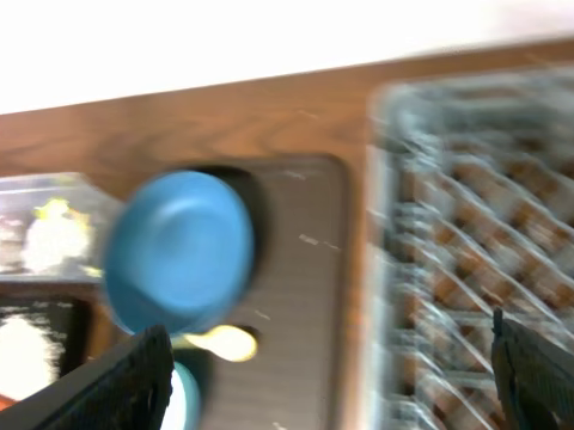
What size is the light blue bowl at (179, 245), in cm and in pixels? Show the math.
True size ≈ 19.7 cm
Edge pixels: (178, 172), (178, 332)
Size in the image = 332 − 172 = 160 px
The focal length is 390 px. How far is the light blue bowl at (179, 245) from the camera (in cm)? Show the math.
Distance from the camera = focal length × true size / size in the image = 390 × 19.7 / 160 = 48.0 cm
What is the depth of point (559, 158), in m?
0.397
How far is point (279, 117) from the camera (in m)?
0.530
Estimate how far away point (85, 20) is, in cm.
47.4
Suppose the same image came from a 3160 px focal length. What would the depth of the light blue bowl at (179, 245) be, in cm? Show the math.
Distance from the camera = focal length × true size / size in the image = 3160 × 19.7 / 160 = 389.1 cm
